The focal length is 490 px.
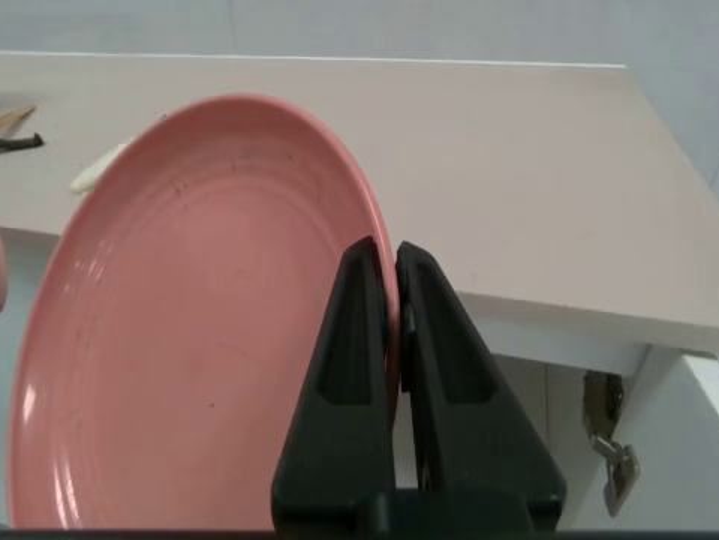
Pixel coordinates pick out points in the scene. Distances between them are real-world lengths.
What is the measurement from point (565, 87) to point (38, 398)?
54.8 centimetres

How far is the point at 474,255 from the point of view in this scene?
0.302 m

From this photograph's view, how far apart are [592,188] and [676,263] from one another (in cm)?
9.3

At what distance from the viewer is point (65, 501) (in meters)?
0.164

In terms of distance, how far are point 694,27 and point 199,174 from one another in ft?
2.430

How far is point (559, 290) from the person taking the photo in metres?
0.273

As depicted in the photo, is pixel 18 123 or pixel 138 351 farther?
pixel 18 123

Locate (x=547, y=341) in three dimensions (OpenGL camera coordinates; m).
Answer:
(0.117, -0.045, -0.303)

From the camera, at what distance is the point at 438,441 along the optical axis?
73mm

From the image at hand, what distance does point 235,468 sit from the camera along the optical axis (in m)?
0.145

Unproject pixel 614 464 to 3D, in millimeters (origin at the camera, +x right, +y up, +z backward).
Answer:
(176, -134, -333)

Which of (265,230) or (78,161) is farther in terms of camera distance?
(78,161)

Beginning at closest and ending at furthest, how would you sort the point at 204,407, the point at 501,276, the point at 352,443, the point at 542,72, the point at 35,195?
the point at 352,443
the point at 204,407
the point at 501,276
the point at 35,195
the point at 542,72

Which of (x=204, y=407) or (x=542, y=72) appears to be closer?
(x=204, y=407)

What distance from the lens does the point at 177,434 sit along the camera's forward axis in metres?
0.161

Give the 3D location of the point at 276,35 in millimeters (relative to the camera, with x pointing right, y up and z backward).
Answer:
(-135, 378, -778)

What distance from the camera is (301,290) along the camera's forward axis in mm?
147

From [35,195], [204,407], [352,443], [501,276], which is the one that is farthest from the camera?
[35,195]

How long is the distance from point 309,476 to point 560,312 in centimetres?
23.3

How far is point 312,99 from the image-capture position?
21.39 inches

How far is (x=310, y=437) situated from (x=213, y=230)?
0.375ft

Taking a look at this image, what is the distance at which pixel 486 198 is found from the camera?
35.5 centimetres

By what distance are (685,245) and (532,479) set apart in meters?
0.294
